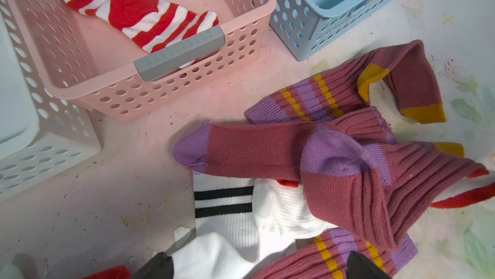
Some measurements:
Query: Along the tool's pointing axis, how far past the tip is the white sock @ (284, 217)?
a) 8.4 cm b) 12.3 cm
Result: a
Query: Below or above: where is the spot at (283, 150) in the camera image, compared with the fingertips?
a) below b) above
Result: b
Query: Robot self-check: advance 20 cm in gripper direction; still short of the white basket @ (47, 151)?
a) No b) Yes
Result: a
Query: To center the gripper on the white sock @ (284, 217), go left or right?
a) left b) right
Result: b
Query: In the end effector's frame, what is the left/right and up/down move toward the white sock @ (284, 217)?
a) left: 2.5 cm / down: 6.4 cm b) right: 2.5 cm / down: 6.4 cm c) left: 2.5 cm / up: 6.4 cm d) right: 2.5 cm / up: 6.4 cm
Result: b
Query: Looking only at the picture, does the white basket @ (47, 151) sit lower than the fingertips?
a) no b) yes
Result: a
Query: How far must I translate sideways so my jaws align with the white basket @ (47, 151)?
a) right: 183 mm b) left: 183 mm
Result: b
